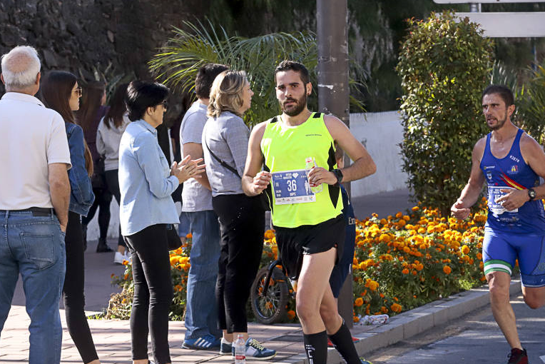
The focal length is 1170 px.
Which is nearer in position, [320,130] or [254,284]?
[320,130]

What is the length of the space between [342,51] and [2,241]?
139 inches

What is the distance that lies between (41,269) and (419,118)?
29.4 ft

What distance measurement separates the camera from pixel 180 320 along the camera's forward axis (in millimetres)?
9525

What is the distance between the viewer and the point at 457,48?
14208 mm

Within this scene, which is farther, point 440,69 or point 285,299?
point 440,69

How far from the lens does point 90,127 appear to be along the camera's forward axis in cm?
1280

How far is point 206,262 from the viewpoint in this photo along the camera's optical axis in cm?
811

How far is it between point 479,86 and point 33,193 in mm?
9104

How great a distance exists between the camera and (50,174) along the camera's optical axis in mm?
6183

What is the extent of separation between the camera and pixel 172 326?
9252mm

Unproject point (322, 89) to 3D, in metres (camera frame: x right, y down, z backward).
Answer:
(0.38, -0.69, -8.77)

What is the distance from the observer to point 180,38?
16792mm

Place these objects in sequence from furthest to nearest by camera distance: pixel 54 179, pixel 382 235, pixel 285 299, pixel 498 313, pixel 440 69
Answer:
1. pixel 440 69
2. pixel 382 235
3. pixel 285 299
4. pixel 498 313
5. pixel 54 179

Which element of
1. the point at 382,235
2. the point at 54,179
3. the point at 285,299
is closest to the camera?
the point at 54,179

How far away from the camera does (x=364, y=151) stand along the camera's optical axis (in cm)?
654

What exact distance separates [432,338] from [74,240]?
11.4 feet

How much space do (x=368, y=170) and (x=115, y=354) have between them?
265 centimetres

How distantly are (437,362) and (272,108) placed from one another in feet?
17.6

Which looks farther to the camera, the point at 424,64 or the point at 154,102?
the point at 424,64

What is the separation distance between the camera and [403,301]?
10.0 meters

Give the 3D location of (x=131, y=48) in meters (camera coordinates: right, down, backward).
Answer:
(-2.43, -2.31, -20.18)

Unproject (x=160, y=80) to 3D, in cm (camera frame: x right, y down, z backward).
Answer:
(-174, -158, -1824)
